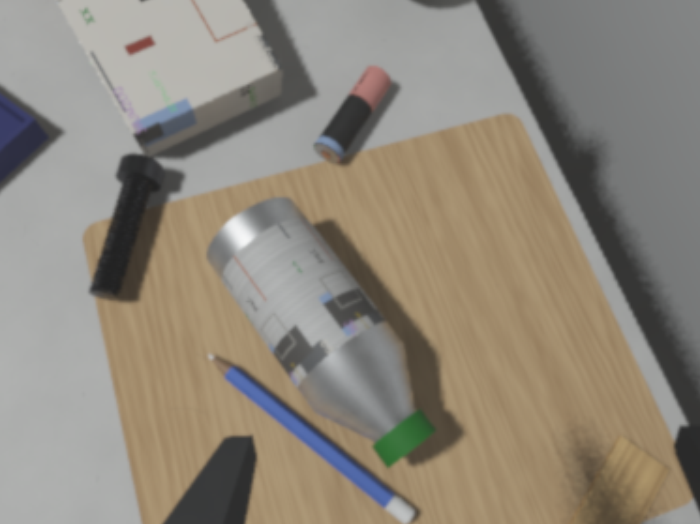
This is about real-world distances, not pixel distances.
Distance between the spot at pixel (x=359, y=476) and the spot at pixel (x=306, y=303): 4 inches
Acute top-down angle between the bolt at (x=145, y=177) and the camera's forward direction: 6 deg
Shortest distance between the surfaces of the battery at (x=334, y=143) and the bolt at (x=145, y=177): 3 inches
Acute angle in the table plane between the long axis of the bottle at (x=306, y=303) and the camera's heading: 38 deg
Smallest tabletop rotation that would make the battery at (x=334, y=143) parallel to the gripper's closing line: 60 deg
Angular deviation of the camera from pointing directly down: 21 deg
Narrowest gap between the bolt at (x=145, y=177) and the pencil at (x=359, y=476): 2 inches
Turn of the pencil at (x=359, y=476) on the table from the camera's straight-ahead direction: 54 deg
